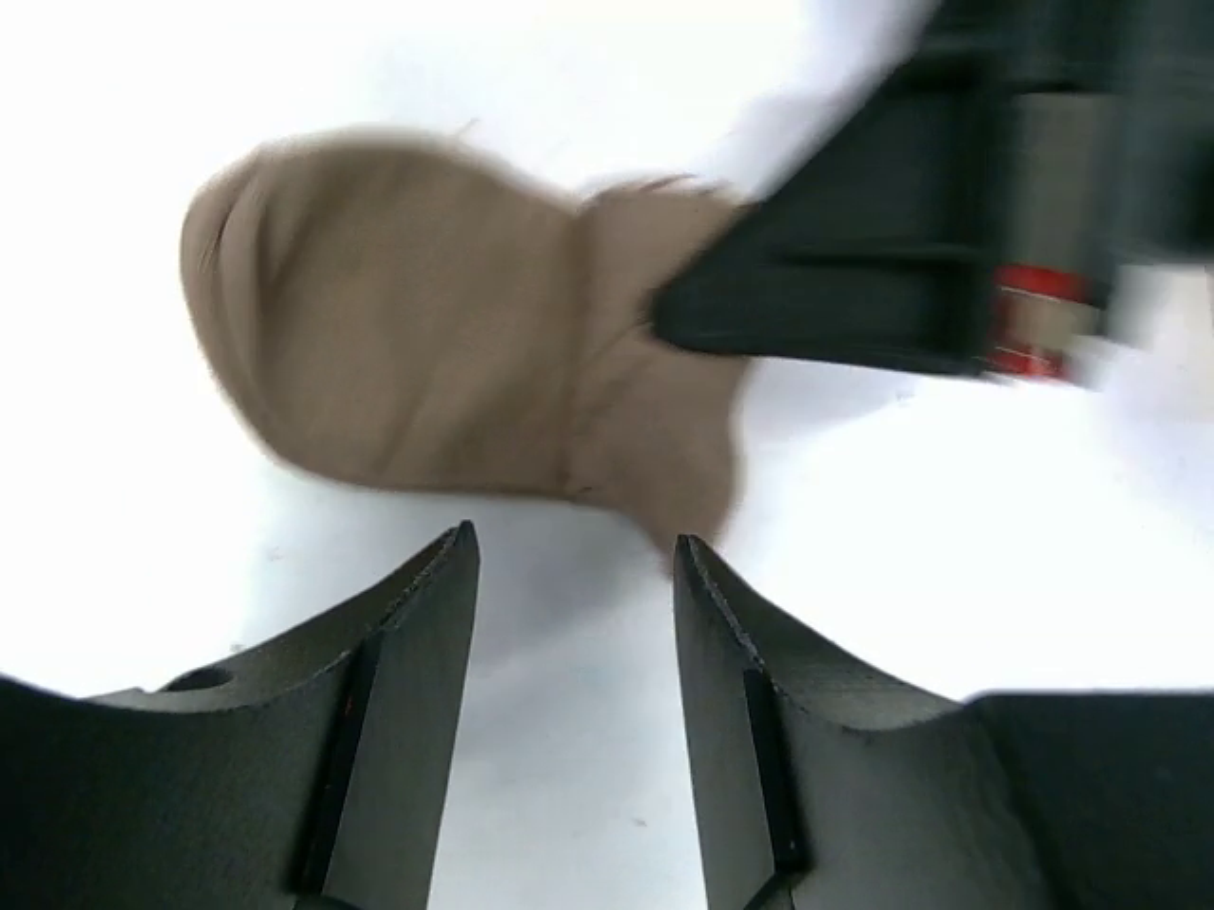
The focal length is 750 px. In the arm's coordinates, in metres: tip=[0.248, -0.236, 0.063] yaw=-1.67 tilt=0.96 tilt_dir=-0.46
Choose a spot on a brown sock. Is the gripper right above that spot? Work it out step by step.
Brown sock: at (414, 317)
Where the gripper would land: (494, 523)
Offset right in the picture ≈ -0.023 m
Offset up in the picture ≈ 0.052 m
Picture right, in the arm's axes = (cos(yaw), sin(yaw)) = (cos(-1.67), sin(-1.67)) = (-0.099, -0.995)
Picture up, in the arm's axes = (-sin(yaw), cos(yaw)) = (0.995, -0.099)
Move = offset right × picture right + offset up × picture up = -0.023 × (-0.099, -0.995) + 0.052 × (0.995, -0.099) = (0.054, 0.018) m
New position = tip + move = (0.248, -0.236) + (0.054, 0.018) = (0.302, -0.218) m
Length of the move = √(0.054² + 0.018²) = 0.057 m
Lined up (within 0.02 m)? 0.057 ≥ 0.02, so no
